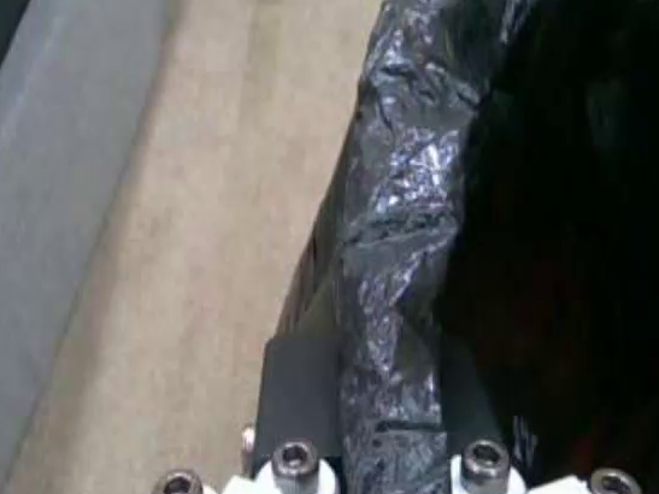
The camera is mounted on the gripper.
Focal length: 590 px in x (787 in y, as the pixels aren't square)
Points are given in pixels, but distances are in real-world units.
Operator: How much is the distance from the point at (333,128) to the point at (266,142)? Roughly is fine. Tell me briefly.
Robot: That's roughly 8 cm.
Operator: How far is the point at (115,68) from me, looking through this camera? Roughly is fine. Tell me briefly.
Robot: The point at (115,68) sits about 69 cm away.
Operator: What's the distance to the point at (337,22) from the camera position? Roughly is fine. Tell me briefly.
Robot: 81 cm from the camera.
